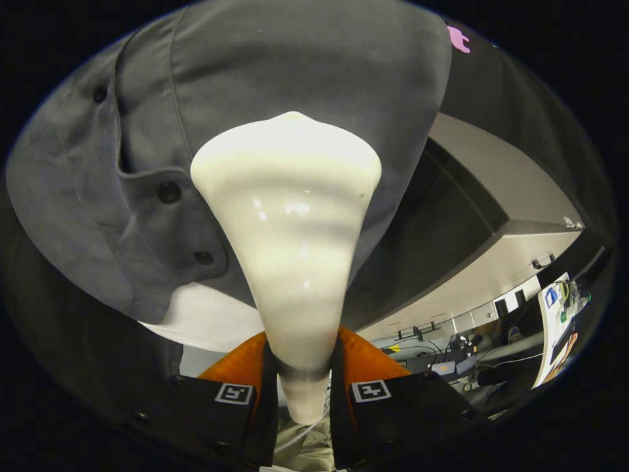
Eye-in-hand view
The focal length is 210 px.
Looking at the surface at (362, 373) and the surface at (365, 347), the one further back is the surface at (365, 347).
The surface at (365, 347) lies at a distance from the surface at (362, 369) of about 2.4 cm.
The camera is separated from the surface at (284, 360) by 10.2 cm.
